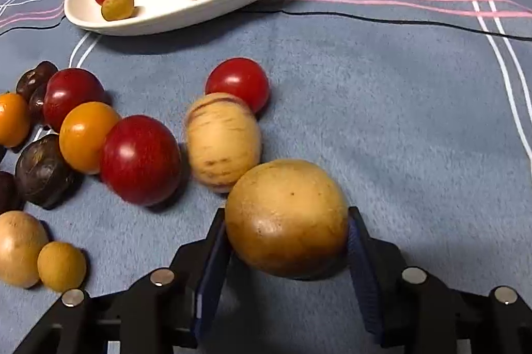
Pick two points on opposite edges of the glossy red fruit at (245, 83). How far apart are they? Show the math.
Real size ≈ 3.0 cm
Opposite edges: (213, 70), (270, 93)
Size in pixels = √((270 - 213)² + (93 - 70)²) = 61 px
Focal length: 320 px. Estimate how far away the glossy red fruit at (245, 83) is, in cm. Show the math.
Distance = focal length · real size / size in pixels = 320 · 3.0 / 61 = 15.7 cm
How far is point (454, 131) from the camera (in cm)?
14.3
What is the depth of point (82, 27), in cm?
18.5
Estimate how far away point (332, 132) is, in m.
0.149
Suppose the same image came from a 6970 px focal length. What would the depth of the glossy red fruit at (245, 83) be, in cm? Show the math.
Distance = focal length · real size / size in pixels = 6970 · 3.0 / 61 = 342.8 cm
